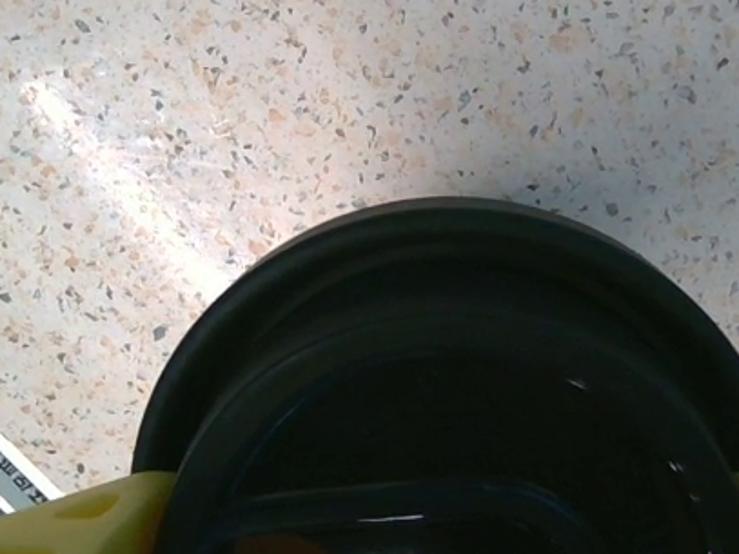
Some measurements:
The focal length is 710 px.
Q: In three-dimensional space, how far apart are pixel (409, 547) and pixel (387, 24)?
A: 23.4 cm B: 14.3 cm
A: B: 14.3 cm
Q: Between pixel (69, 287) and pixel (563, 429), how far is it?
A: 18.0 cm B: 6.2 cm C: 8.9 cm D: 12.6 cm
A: A: 18.0 cm
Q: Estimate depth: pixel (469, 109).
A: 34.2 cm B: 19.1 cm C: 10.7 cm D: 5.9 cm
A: B: 19.1 cm
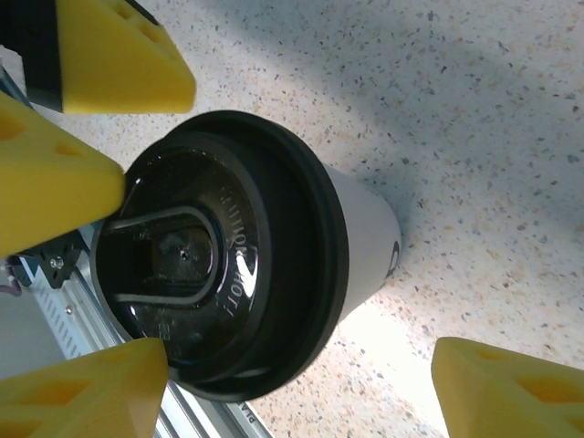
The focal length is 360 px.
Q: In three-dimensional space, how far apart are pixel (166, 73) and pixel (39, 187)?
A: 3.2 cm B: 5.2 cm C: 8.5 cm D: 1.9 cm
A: C: 8.5 cm
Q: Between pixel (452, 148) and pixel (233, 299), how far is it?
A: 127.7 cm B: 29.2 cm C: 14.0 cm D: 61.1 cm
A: C: 14.0 cm
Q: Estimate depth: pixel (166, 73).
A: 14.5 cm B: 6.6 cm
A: A: 14.5 cm
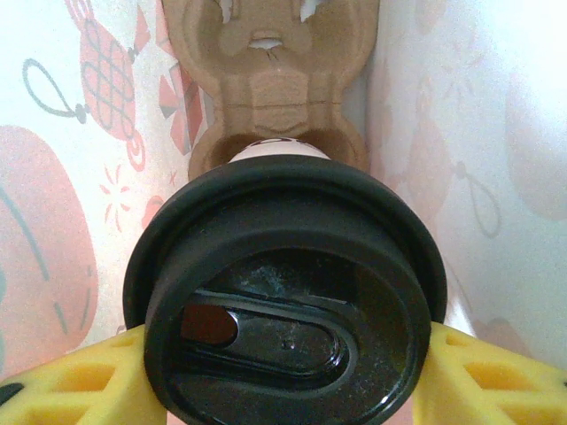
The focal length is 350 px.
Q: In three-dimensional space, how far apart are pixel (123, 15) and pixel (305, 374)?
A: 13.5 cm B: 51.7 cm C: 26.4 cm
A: A: 13.5 cm
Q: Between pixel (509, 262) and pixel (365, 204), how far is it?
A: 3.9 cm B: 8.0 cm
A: A: 3.9 cm
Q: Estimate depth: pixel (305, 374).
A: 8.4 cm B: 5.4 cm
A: A: 8.4 cm
